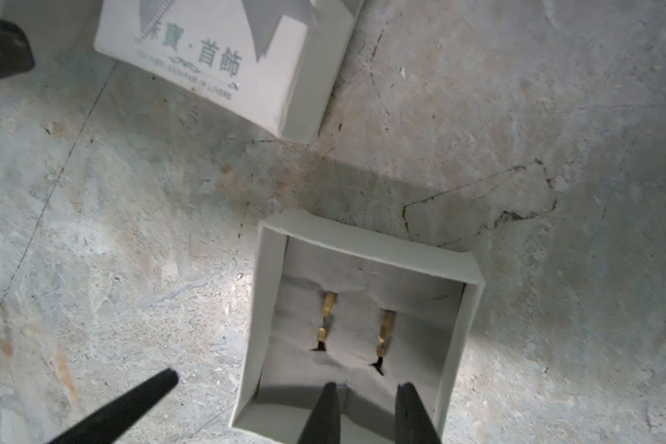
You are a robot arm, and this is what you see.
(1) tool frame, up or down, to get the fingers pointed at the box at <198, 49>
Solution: up
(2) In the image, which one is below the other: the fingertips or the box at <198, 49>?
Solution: the fingertips
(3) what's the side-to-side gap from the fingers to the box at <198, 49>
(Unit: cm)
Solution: 5.2 left
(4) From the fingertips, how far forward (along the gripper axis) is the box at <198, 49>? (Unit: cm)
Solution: 4.9
